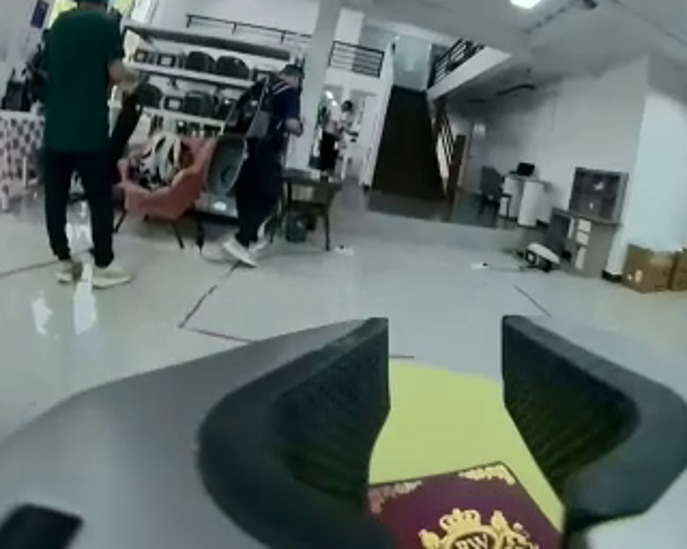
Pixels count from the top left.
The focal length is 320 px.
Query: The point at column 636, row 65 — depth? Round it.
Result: 2.09 m.
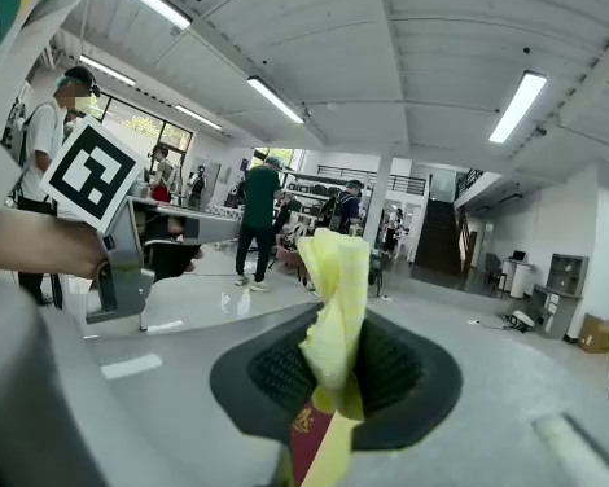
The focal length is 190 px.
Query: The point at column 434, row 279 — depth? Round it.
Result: 3.50 m.
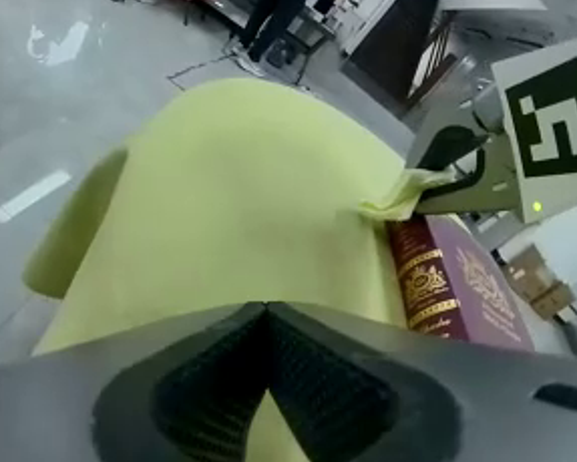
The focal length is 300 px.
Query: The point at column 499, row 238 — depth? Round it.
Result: 3.31 m.
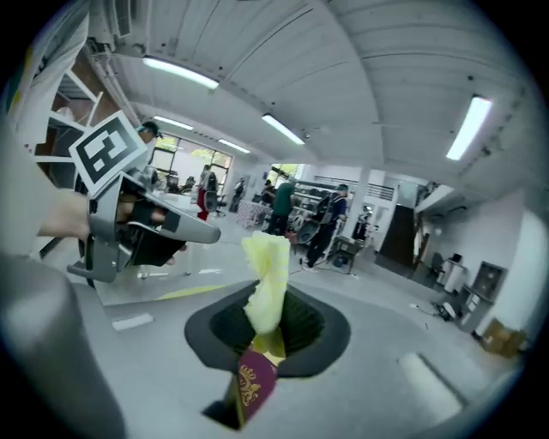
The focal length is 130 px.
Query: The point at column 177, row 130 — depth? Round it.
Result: 3.41 m.
